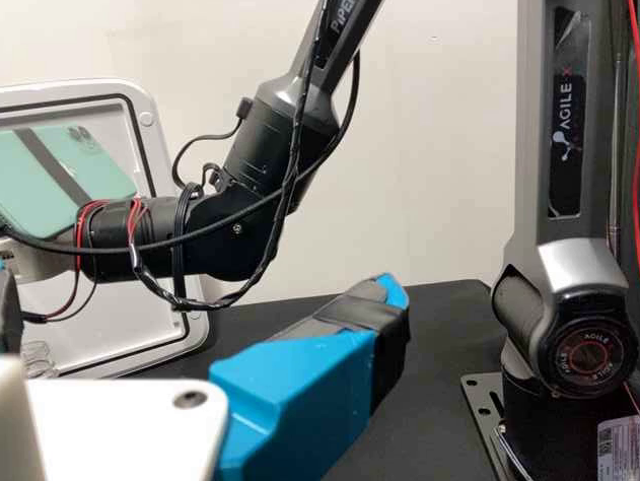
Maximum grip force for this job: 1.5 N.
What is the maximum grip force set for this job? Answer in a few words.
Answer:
1.5 N
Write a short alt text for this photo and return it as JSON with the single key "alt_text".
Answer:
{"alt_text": "Wrist-camera view of a blue-and-black gripper finger in front of dark robot arms with cables, beside a white rounded panel and a black work surface."}
I'd like to know the distance between the point at [149, 331] and the spot at [594, 211]. I need it in m. Leave out the unit.
Answer:
0.533
Going by depth from the camera, is the spot at [329, 194] the nearer one relative to the spot at [594, 211]?
Answer:
no
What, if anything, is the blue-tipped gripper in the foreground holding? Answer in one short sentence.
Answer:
It doesn't appear to be holding anything.
How far is the spot at [422, 164] from where the picture was taken? I need it in m. Leave out the unit.
Answer:
0.704
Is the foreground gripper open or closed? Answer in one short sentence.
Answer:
The gripper is open.
I'm trying to figure out if the spot at [593, 298] or the point at [149, 331] is closer to the camera. Which?
Answer:
spot at [593, 298]
